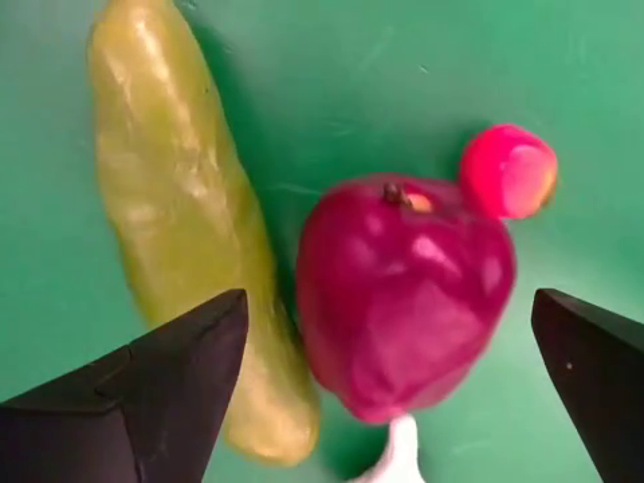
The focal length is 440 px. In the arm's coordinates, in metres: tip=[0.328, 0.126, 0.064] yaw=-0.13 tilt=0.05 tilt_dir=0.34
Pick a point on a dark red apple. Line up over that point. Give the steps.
Dark red apple: pixel (401, 295)
Going straight down, the gripper lands at: (400, 300)
Error right in the picture ≈ 0.000 m
Error up in the picture ≈ 0.002 m
Picture right, in the arm's axes = (cos(yaw), sin(yaw)) = (cos(-0.13), sin(-0.13)) = (0.992, -0.130)
Picture up, in the arm's axes = (-sin(yaw), cos(yaw)) = (0.130, 0.992)
Move = error right × picture right + error up × picture up = 0.000 × (0.992, -0.130) + 0.002 × (0.130, 0.992) = (0.000, 0.002) m
New position = tip + move = (0.328, 0.126) + (0.000, 0.002) = (0.328, 0.128) m
Length of the move = √(0.000² + 0.002²) = 0.002 m
Already lined up (within 0.02 m)? 0.002 < 0.02, so yes
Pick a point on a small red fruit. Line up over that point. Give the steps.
Small red fruit: pixel (507, 171)
Going straight down, the gripper lands at: (400, 300)
Error right in the picture ≈ 0.040 m
Error up in the picture ≈ 0.027 m
Picture right, in the arm's axes = (cos(yaw), sin(yaw)) = (cos(-0.13), sin(-0.13)) = (0.992, -0.130)
Picture up, in the arm's axes = (-sin(yaw), cos(yaw)) = (0.130, 0.992)
Move = error right × picture right + error up × picture up = 0.040 × (0.992, -0.130) + 0.027 × (0.130, 0.992) = (0.043, 0.022) m
New position = tip + move = (0.328, 0.126) + (0.043, 0.022) = (0.371, 0.148) m
Length of the move = √(0.043² + 0.022²) = 0.048 m
Already lined up (within 0.02 m)? 0.048 ≥ 0.02, so no
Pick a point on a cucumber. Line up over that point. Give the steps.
Cucumber: pixel (195, 213)
Going straight down, the gripper lands at: (400, 300)
Error right in the picture ≈ -0.058 m
Error up in the picture ≈ 0.019 m
Picture right, in the arm's axes = (cos(yaw), sin(yaw)) = (cos(-0.13), sin(-0.13)) = (0.992, -0.130)
Picture up, in the arm's axes = (-sin(yaw), cos(yaw)) = (0.130, 0.992)
Move = error right × picture right + error up × picture up = -0.058 × (0.992, -0.130) + 0.019 × (0.130, 0.992) = (-0.055, 0.026) m
New position = tip + move = (0.328, 0.126) + (-0.055, 0.026) = (0.273, 0.152) m
Length of the move = √((-0.055)² + 0.026²) = 0.061 m
Already lined up (within 0.02 m)? 0.061 ≥ 0.02, so no
